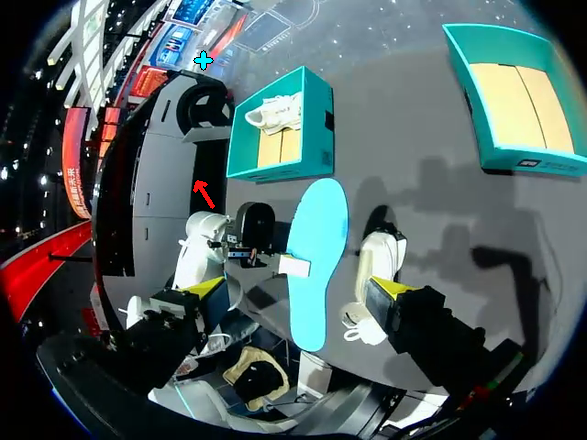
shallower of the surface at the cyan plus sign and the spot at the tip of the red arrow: spot at the tip of the red arrow
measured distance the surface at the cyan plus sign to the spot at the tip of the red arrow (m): 4.55
